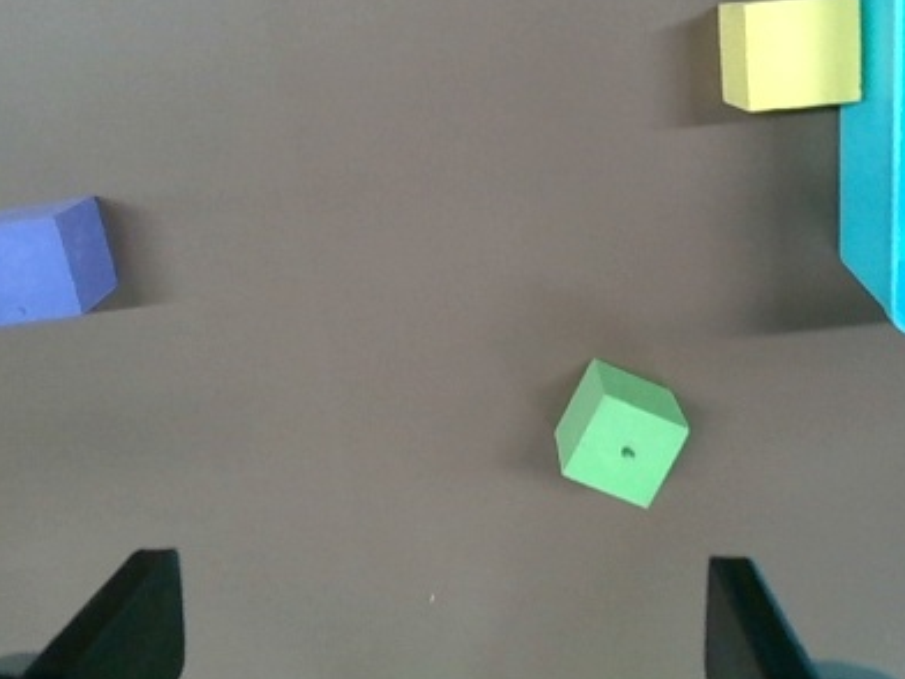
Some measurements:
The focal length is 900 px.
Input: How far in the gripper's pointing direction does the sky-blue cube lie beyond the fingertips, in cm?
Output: 36
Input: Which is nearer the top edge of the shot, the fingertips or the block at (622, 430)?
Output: the block at (622, 430)
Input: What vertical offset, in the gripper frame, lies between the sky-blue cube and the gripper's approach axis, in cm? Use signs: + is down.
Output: -1
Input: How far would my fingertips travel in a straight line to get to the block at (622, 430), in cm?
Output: 40
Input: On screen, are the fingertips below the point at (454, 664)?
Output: no
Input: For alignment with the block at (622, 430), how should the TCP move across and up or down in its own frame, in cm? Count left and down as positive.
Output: (-8, 9)
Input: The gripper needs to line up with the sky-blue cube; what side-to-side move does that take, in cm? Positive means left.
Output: 26
